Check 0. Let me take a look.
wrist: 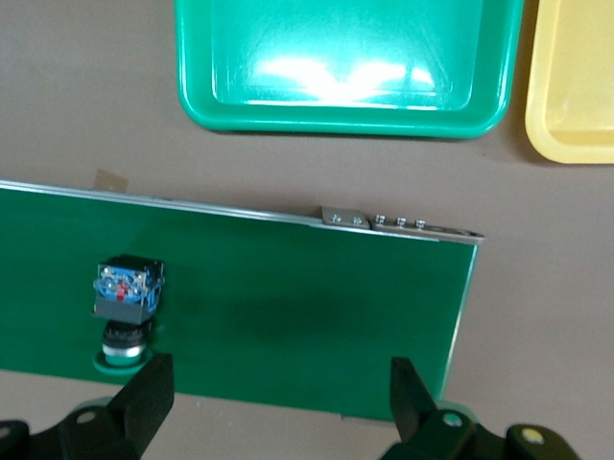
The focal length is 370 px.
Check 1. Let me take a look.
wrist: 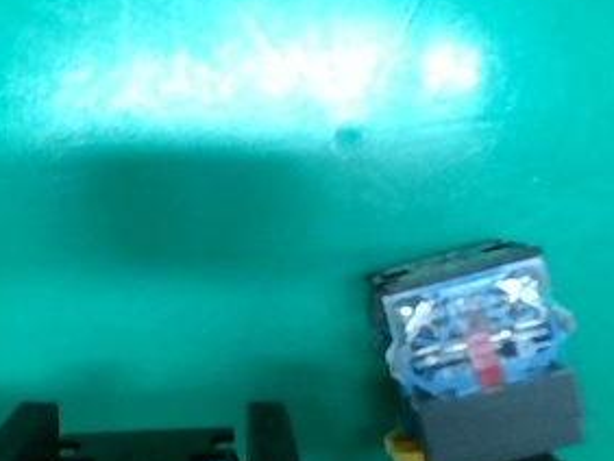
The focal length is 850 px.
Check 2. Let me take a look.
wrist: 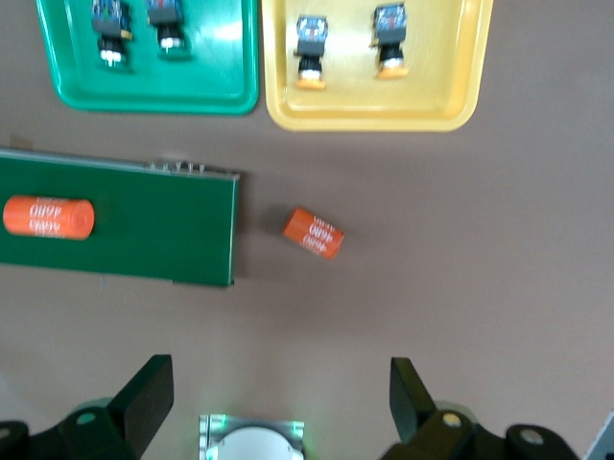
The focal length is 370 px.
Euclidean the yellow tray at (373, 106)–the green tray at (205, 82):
22 centimetres
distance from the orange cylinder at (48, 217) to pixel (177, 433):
49 centimetres
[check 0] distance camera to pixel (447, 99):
30 centimetres
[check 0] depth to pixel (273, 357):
28 centimetres
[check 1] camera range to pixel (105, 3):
19 centimetres
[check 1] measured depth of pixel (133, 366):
20 centimetres
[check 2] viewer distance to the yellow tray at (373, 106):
49 centimetres
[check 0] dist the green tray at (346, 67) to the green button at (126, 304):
24 centimetres
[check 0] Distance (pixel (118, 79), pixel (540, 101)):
34 centimetres
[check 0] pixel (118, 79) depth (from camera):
31 centimetres
